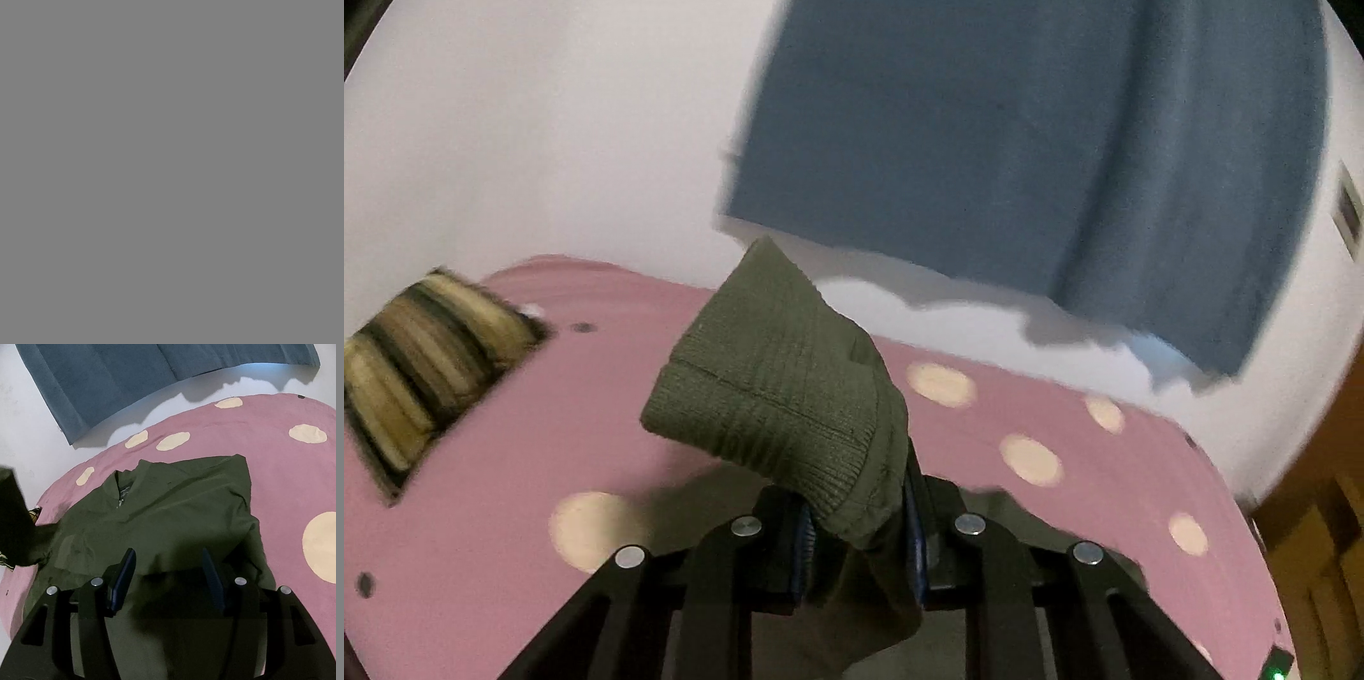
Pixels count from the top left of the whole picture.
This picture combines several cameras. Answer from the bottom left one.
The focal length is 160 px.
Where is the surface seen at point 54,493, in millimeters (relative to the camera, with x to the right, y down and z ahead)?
(-627, -102, 706)

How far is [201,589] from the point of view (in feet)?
0.471

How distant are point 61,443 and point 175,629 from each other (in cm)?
114.4

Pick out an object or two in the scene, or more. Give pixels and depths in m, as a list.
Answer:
- pink bed sheet [299,473]: 0.181 m
- olive green jacket [169,512]: 0.227 m

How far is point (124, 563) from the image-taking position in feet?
0.326

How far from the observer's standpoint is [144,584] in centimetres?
17.5

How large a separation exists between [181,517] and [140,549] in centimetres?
7.2

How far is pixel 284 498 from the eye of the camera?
0.572ft

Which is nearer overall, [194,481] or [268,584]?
[268,584]

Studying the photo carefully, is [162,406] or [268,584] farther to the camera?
[162,406]

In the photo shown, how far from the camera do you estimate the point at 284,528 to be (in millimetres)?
151

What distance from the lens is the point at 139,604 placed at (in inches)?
6.29

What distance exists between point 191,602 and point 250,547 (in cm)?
8.0

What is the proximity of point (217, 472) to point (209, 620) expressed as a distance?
199 mm

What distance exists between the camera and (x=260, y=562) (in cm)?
12.9

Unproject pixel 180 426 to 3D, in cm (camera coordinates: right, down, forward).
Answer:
(4.0, -27.5, 45.7)

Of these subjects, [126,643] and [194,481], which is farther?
[194,481]

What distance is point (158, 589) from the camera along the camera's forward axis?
0.164 meters
